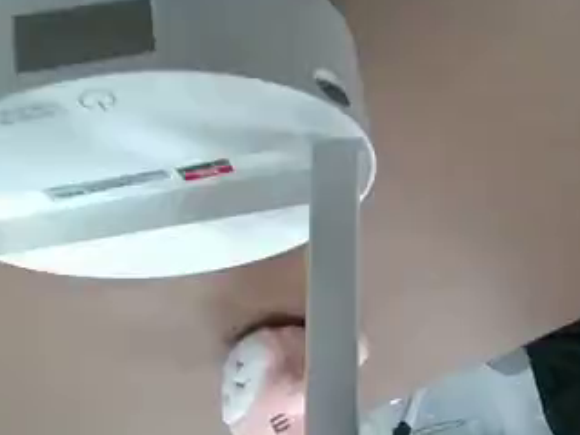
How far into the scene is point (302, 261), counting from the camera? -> Depth: 36 centimetres.
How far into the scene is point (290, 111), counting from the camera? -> Depth: 17 centimetres.
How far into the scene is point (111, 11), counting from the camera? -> Depth: 15 centimetres.
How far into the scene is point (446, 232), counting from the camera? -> Depth: 36 centimetres.
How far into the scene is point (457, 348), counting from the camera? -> Depth: 55 centimetres.
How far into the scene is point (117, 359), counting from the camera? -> Depth: 43 centimetres.
